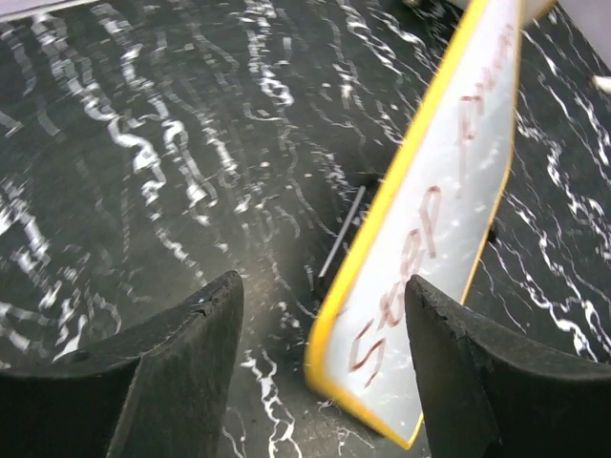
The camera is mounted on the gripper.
Looking down the gripper's axis, the fingertips are behind the whiteboard seen at x=452, y=219 by 12.3cm.
Seen from the wrist camera, the whiteboard seen at x=452, y=219 is offset from the fingertips by 9.5cm to the right.
